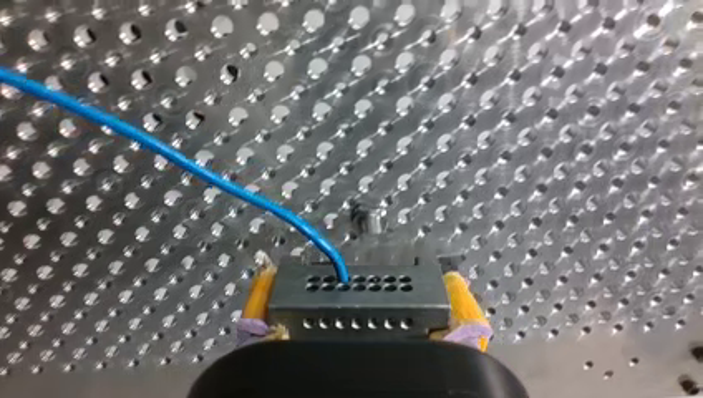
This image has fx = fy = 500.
Say whether the dark connector at (360, 310) is located less than 10 in from the camera that shot this. yes
What's the distance between the short pin at (362, 218) and the point at (596, 123)? 4.9 in
Where along the depth axis is the short pin at (362, 218), counting from the camera? 10.4 in
How far is the point at (662, 35) from where the picture was taken? 8.9 in
When you look at this photo, can you tell me which of the two, the point at (140, 294) or the point at (596, 123), is positioned farther away from the camera that took it? the point at (140, 294)
What's the distance from my viewpoint to the point at (143, 261)? 10.8 in
Depth to the point at (677, 135), please. 9.8 in
